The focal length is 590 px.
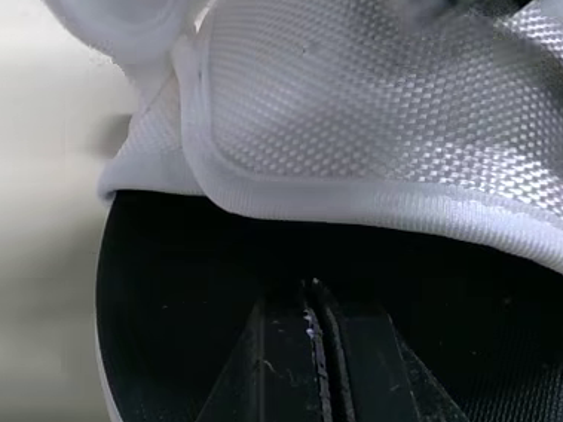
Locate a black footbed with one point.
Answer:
(228, 284)

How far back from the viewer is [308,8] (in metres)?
0.095

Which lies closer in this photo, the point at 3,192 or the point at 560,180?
the point at 560,180

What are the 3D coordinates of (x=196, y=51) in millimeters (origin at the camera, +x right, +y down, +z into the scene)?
(-15, -28, 106)

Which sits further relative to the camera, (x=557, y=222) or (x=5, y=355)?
(x=5, y=355)

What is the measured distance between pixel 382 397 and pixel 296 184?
0.104ft

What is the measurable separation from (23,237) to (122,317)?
0.039m

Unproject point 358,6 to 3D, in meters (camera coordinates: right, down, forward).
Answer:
(0.012, -0.030, 0.090)

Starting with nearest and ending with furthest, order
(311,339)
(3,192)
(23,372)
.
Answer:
(311,339) → (23,372) → (3,192)

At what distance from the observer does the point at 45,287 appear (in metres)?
0.121

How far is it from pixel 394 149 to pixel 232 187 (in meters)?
0.024

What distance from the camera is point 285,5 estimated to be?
98mm

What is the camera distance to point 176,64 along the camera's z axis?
108 mm

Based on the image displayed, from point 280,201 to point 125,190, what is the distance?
0.196 feet

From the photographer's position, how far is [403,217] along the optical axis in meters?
0.075

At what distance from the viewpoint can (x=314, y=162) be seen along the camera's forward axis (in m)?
0.081

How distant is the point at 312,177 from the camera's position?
80 mm

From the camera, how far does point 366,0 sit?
0.296ft
